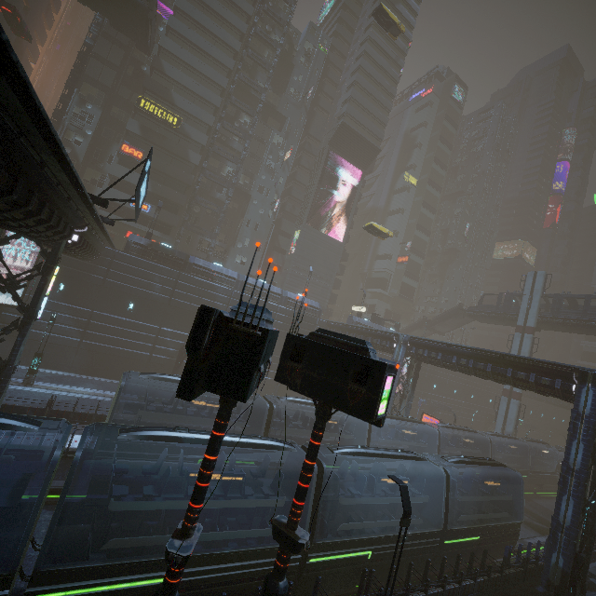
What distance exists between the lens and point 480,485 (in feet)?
64.1

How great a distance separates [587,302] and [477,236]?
154 feet

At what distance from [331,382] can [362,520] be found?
1037cm

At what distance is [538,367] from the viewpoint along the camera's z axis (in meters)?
19.0

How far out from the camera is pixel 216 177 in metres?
43.2

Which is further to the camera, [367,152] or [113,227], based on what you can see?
[367,152]

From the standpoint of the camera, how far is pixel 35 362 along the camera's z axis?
22250 millimetres

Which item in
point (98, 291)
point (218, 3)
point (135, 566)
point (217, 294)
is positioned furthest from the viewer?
point (218, 3)

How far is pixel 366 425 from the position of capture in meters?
21.6

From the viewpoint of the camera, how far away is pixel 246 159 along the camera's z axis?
47000mm

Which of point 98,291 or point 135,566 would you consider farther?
point 98,291

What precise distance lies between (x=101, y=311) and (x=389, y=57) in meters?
63.2

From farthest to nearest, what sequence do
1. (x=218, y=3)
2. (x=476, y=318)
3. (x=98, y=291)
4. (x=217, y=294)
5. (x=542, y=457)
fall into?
1. (x=476, y=318)
2. (x=218, y=3)
3. (x=542, y=457)
4. (x=217, y=294)
5. (x=98, y=291)

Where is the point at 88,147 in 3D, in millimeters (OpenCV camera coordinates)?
(-25457, -18232, 36125)

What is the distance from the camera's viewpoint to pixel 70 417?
1847 centimetres

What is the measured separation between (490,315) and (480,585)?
1604 inches

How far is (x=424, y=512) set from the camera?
51.3ft

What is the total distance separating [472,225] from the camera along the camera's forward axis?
257ft

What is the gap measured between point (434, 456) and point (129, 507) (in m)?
24.5

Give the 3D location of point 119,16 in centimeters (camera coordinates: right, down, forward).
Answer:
(-2052, -3241, 3428)

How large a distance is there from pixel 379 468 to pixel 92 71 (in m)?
50.7

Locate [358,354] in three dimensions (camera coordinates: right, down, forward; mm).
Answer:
(1375, 1270, 6719)
